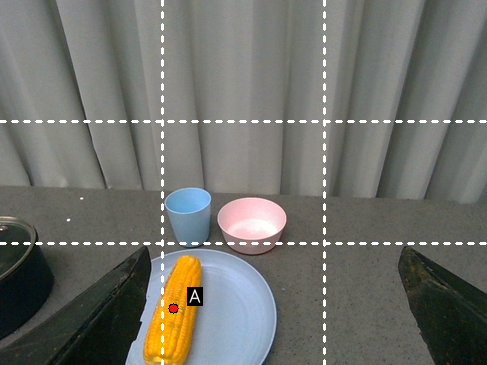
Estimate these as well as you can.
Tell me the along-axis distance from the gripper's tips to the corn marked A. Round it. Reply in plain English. 6in more.
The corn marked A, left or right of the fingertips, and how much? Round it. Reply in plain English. 4in left, roughly.
